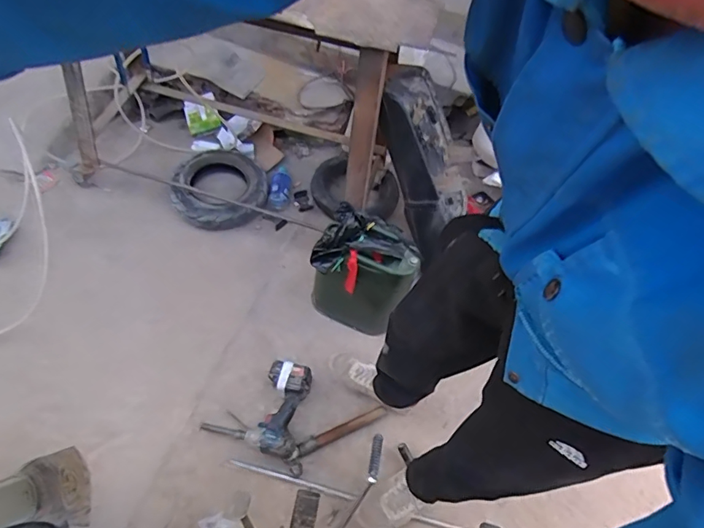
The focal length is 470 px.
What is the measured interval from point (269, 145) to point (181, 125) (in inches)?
19.32

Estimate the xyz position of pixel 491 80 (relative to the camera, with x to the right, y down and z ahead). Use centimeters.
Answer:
(10.1, -13.5, 35.0)

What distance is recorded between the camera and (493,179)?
1.823 meters

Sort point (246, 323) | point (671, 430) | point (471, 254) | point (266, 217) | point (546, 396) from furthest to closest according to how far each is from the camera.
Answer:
point (266, 217) > point (246, 323) > point (471, 254) > point (546, 396) > point (671, 430)

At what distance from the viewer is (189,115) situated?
6.960 ft

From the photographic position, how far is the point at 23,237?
5.429 feet

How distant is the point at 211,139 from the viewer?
206.5 centimetres

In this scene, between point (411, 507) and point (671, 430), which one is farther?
point (411, 507)

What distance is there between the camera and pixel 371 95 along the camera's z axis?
4.142ft

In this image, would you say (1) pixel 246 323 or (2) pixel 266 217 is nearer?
(1) pixel 246 323

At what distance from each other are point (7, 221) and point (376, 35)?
1.447m

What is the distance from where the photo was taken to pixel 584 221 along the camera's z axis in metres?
0.273

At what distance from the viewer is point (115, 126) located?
6.500 ft

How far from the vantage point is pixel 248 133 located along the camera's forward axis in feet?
6.559

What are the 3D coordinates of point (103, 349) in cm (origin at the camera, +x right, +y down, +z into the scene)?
(-75.7, 25.8, 139.7)

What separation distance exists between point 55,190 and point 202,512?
53.02 inches

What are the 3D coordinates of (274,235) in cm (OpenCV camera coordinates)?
(-29.3, -10.8, 175.5)

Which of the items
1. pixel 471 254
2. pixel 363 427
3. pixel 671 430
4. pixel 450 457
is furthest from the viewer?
pixel 363 427

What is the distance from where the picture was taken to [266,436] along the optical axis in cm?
124.0

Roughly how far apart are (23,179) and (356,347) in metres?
1.564

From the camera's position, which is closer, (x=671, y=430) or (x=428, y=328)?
(x=671, y=430)

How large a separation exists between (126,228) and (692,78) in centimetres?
183.6

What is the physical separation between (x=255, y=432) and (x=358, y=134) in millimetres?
864
